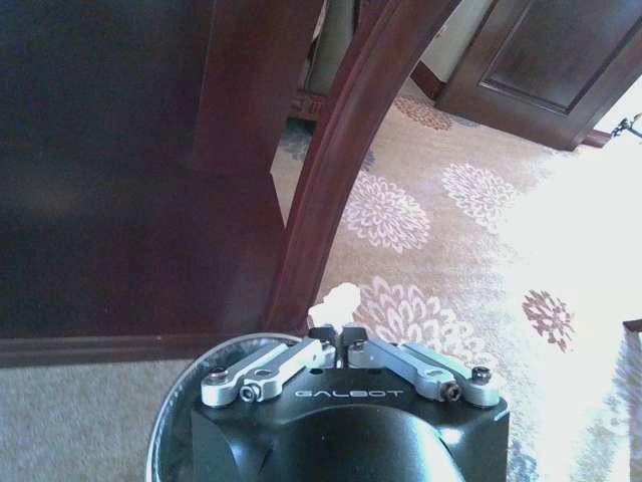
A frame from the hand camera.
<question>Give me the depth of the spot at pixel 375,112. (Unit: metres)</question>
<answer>0.457 metres</answer>
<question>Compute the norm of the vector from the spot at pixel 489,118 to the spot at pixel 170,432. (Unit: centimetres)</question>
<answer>203.8 centimetres</answer>
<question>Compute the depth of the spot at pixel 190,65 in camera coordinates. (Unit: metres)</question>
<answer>0.703 metres</answer>
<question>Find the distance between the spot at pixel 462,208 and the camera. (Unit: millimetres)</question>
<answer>1308 millimetres</answer>
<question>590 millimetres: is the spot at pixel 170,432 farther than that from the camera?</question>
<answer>no</answer>
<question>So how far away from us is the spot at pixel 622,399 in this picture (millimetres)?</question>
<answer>933 millimetres</answer>
